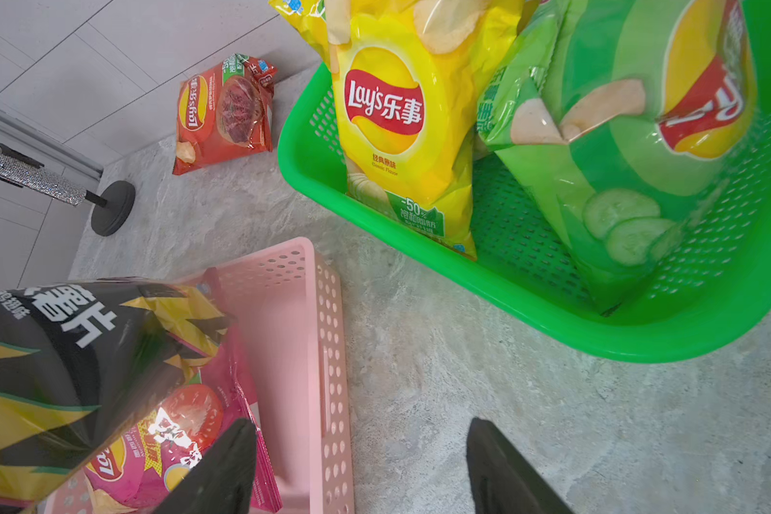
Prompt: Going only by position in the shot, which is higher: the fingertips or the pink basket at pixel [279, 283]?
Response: the pink basket at pixel [279, 283]

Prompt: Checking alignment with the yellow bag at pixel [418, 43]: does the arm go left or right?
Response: right

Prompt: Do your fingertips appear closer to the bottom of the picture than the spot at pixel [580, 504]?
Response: no

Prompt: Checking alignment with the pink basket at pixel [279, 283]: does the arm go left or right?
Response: left

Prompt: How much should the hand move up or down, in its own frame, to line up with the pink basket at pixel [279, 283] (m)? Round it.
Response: 0.12 m down

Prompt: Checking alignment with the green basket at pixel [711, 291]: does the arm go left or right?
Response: right

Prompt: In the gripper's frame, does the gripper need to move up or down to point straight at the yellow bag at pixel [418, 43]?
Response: up

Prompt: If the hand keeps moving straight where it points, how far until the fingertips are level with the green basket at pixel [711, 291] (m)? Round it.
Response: about 0.08 m

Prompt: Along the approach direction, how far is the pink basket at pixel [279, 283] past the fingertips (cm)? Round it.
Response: about 27 cm

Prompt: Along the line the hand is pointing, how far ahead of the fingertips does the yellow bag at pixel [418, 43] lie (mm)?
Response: about 172 mm

